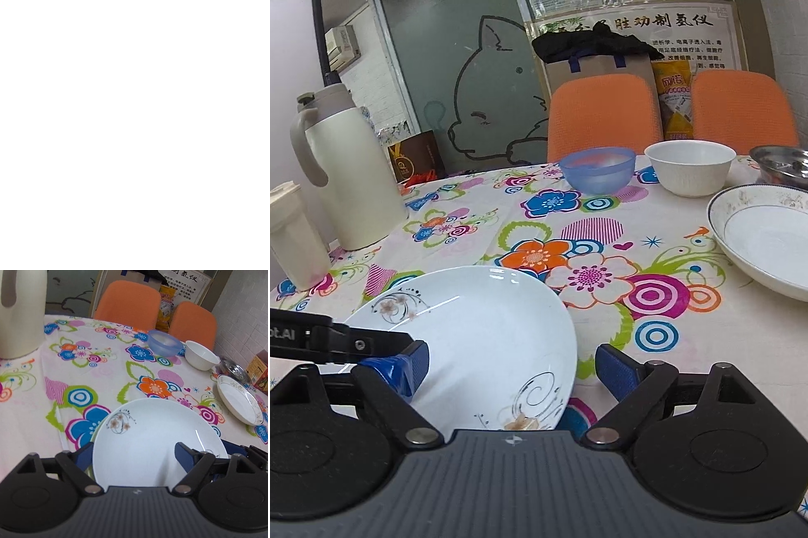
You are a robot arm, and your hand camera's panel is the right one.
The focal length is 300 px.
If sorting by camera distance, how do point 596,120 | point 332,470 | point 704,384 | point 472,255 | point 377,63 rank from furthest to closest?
point 377,63 → point 596,120 → point 472,255 → point 704,384 → point 332,470

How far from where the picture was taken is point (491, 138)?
1527mm

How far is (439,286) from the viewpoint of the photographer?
20.0 centimetres

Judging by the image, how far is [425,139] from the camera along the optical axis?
151.7 cm

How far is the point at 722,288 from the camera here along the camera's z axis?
0.638 ft

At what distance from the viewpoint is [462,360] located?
0.167 metres

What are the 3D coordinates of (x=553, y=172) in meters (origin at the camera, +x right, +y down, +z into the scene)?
(0.025, -0.155, 0.484)

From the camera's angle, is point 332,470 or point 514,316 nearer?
point 332,470

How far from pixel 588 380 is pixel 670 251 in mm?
143

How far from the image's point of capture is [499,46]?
1197mm

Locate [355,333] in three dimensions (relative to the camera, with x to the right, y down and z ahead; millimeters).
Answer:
(-79, 28, 115)

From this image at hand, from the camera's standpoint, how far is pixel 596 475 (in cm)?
4.5

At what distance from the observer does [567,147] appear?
895mm

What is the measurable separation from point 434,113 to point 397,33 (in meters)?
0.590

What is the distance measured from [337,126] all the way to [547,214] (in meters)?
0.315

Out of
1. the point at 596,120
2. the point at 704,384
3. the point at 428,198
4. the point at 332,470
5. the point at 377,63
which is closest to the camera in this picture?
the point at 332,470

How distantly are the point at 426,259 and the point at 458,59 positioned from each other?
146.6 cm

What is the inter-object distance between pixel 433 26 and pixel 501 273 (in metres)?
1.710

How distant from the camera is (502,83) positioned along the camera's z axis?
132.3 centimetres

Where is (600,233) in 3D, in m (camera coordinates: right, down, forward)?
(0.059, -0.033, 0.292)

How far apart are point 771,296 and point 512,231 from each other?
260 mm

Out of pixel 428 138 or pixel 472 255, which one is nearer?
pixel 472 255

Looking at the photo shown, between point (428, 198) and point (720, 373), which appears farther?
point (428, 198)
